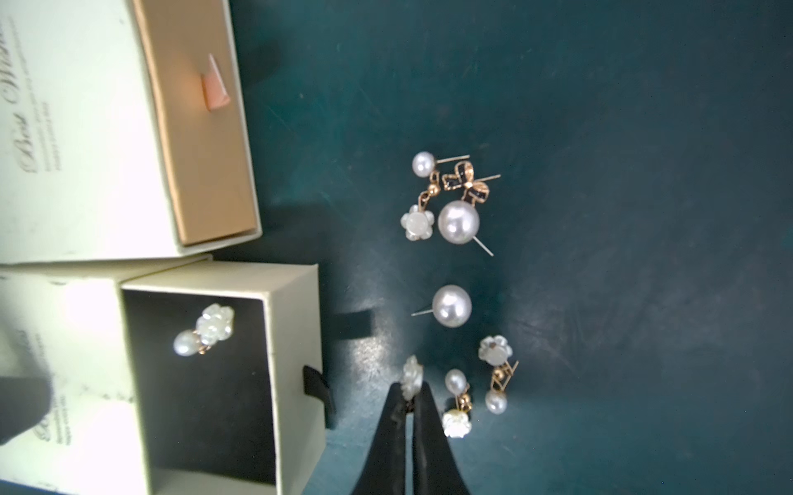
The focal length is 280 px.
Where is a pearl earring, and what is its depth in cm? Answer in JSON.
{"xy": [216, 320], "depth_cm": 9.1}
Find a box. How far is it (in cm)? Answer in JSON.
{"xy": [128, 177], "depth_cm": 8.0}
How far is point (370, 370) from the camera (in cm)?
11.7
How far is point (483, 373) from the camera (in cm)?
11.0
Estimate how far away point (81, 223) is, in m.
0.084
